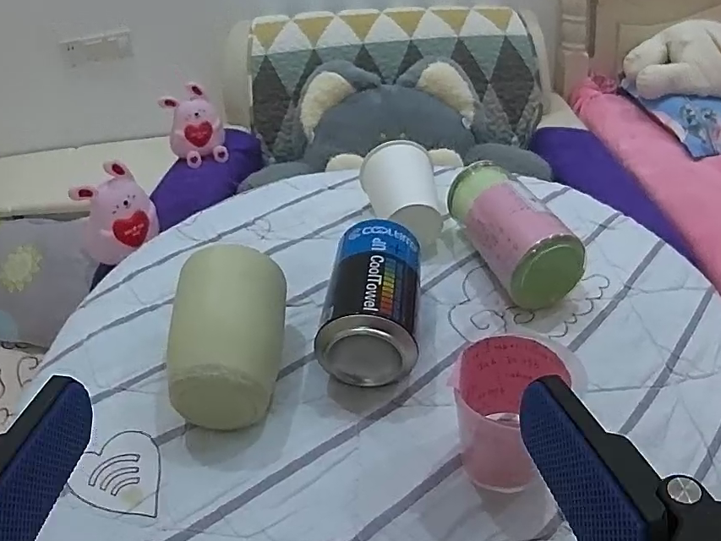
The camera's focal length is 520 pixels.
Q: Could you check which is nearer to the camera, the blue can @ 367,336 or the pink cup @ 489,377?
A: The pink cup.
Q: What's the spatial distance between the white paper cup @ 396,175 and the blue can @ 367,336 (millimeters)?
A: About 192 mm.
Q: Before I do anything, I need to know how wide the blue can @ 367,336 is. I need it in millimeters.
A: About 58 mm.
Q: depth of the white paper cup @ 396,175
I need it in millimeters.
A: About 450 mm.
